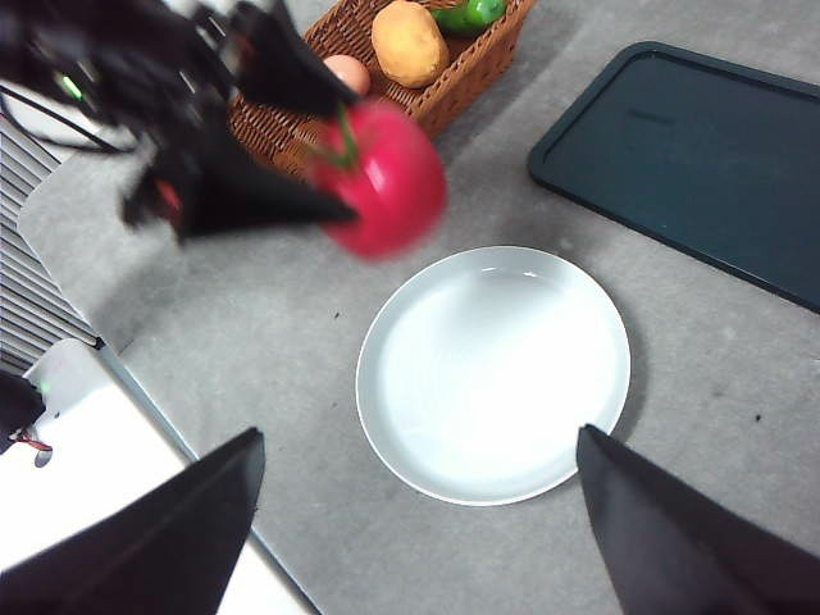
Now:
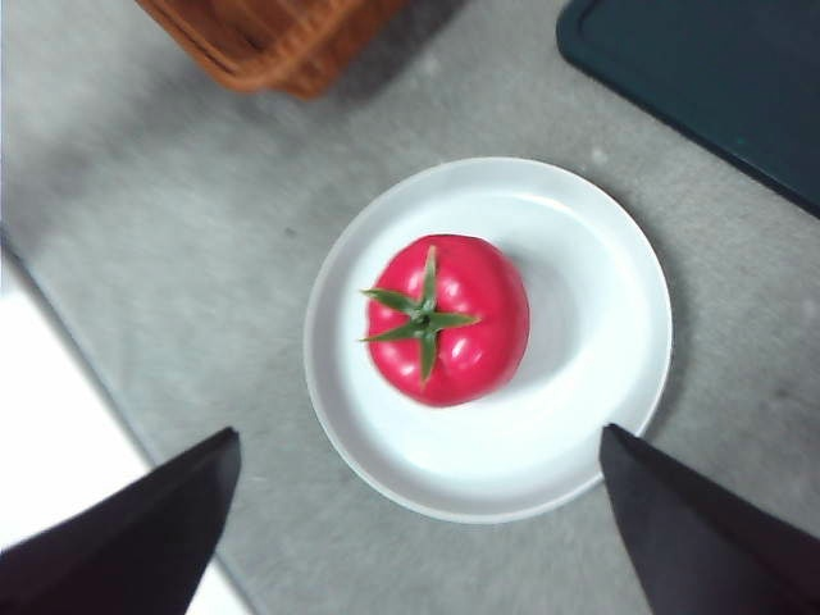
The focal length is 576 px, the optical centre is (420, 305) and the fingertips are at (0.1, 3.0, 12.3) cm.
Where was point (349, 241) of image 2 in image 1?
[385, 314]
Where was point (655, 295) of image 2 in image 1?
[616, 332]
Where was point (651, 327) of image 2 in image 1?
[615, 355]
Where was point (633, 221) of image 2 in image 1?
[595, 282]
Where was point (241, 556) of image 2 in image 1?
[305, 569]
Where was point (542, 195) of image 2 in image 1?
[524, 269]
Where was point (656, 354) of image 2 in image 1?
[621, 372]
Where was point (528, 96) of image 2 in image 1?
[511, 208]
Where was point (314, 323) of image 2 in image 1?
[361, 376]
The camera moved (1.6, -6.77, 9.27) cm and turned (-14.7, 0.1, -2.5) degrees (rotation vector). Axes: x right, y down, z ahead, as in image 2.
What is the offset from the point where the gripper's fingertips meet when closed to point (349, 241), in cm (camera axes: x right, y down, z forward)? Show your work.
Match in image 1: (385, 314)
Lens distortion: small
Without the rotation = (385, 314) rotated by (14.7, -0.1, 2.5) degrees = (386, 162)
Disparity in y = 162 − 241 = -79 px
Pixels from centre = 162 − 305 = -143 px
Depth = (focal length × move down − pixels from centre × move ahead) ÷ disparity = (576 × (-6.77) − (-143) × 9.27) ÷ (-79) = (-3899.52 − (-1325.61)) ÷ (-79) = -2573.91 ÷ (-79) = 32.6 cm
Right of the camera = (x − centre x) × depth ÷ focal length = (349 − 420) × 32.6 ÷ 576 = -4.0 cm
Down from the camera = (y − centre y) × depth ÷ focal length = (241 − 305) × 32.6 ÷ 576 = -3.6 cm
Offset = (right, down, depth) − fingertips = (-4.0, -3.6, 32.6) − (0.1, 3.0, 12.3) = (-4.1, -6.6, 20.3) cm
If I closed now, would that point be between the fingertips? no
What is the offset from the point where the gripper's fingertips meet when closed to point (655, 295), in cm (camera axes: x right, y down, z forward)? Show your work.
Match in image 1: (616, 332)
Lens distortion: small
Without the rotation = (616, 332) rotated by (14.7, -0.1, 2.5) degrees = (621, 191)
Disparity in y = 191 − 295 = -104 px
Pixels from centre = 191 − 305 = -114 px
Depth = (focal length × move down − pixels from centre × move ahead) ÷ disparity = (576 × (-6.77) − (-114) × 9.27) ÷ (-104) = (-3899.52 − (-1056.78)) ÷ (-104) = -2842.74 ÷ (-104) = 27.3 cm
Right of the camera = (x − centre x) × depth ÷ focal length = (655 − 420) × 27.3 ÷ 576 = 11.1 cm
Down from the camera = (y − centre y) × depth ÷ focal length = (295 − 305) × 27.3 ÷ 576 = -0.5 cm
Offset = (right, down, depth) − fingertips = (11.1, -0.5, 27.3) − (0.1, 3.0, 12.3) = (11.0, -3.5, 15.0) cm
If I closed now, would that point be between the fingertips? no
